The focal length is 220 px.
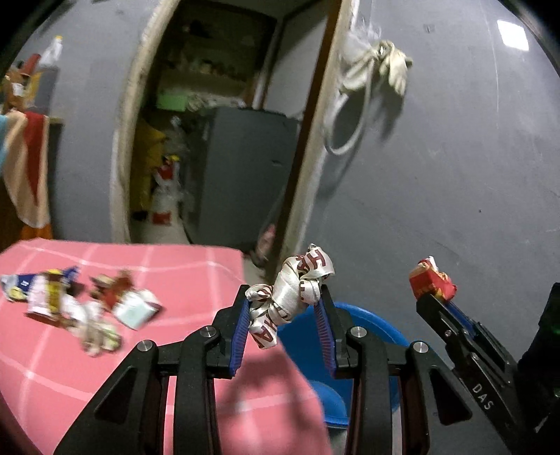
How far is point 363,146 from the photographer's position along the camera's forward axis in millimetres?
756

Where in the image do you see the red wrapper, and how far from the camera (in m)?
(432, 284), 0.128 m

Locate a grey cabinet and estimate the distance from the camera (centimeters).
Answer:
(245,174), 109.6 centimeters

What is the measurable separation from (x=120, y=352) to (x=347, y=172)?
899 mm

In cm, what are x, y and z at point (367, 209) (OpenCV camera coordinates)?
(32.3, -9.9, 75.8)

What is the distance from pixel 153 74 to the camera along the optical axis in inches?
44.48

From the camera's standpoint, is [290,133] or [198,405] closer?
[198,405]

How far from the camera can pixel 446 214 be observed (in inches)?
19.43

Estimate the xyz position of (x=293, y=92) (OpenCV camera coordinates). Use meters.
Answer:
(0.080, -0.969, 1.216)

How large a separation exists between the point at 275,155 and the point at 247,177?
20.6 centimetres

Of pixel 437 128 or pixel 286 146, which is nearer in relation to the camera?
pixel 437 128

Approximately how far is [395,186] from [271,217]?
2.506ft

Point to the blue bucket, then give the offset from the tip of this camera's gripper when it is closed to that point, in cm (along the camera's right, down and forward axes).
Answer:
(373,320), offset (19.1, 14.0, 26.1)

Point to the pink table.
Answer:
(96, 379)

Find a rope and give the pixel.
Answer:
(368, 76)

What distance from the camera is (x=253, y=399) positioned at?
13.8cm

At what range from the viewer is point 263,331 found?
103 millimetres

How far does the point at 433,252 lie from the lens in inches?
20.95

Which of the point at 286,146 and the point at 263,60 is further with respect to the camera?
the point at 263,60

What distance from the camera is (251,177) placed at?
1.123m

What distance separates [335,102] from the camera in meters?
0.719

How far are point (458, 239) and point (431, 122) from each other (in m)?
0.377
